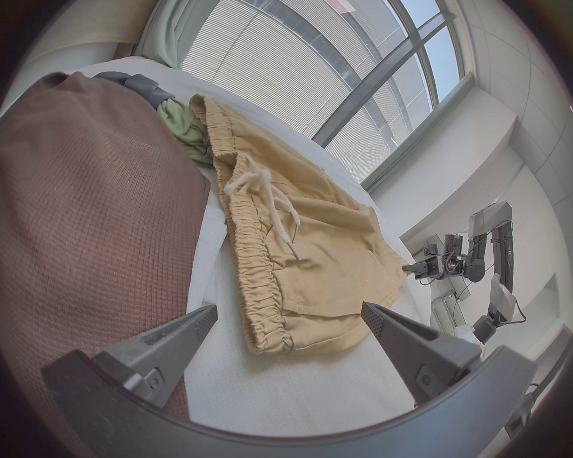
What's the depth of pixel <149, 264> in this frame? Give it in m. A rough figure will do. 0.06 m.
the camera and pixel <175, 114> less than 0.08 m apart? No.
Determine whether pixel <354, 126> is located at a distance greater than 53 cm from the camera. Yes.
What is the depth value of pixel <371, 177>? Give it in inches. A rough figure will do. 72 in.
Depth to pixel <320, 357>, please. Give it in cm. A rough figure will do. 11 cm.
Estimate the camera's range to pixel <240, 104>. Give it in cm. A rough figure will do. 57 cm.
